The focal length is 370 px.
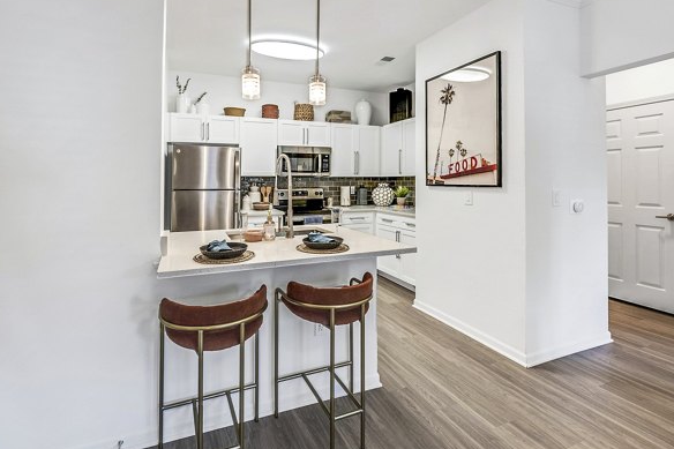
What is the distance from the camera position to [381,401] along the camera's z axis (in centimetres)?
217

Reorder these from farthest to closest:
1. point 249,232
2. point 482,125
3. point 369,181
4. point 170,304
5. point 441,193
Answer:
point 369,181, point 441,193, point 482,125, point 249,232, point 170,304

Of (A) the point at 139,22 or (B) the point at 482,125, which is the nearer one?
(A) the point at 139,22

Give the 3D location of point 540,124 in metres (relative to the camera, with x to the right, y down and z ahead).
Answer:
(1.41, -0.70, 2.57)

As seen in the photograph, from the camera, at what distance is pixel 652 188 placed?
11.6ft

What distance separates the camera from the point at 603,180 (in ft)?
9.40

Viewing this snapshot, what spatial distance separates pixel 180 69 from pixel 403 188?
3.17m

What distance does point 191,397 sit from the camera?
6.17 feet

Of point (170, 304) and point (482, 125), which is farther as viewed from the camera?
point (482, 125)

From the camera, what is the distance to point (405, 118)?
194 inches

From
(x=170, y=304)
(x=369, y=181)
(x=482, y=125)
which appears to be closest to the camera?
(x=170, y=304)

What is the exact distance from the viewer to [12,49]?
1517 mm

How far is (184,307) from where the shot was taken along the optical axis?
5.04 ft

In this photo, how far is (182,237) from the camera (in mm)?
2422

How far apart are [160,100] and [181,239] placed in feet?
2.97

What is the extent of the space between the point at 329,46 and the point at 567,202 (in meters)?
2.59

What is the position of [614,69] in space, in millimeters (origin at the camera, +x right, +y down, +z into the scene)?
(1887, -1051, 2526)

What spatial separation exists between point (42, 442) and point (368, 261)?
1.79 m

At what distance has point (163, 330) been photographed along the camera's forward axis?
166cm

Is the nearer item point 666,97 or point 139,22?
point 139,22

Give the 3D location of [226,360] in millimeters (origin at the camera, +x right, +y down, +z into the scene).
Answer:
(-580, 717, 1964)

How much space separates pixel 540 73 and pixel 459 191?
102 centimetres

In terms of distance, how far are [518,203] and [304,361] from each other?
5.89 ft
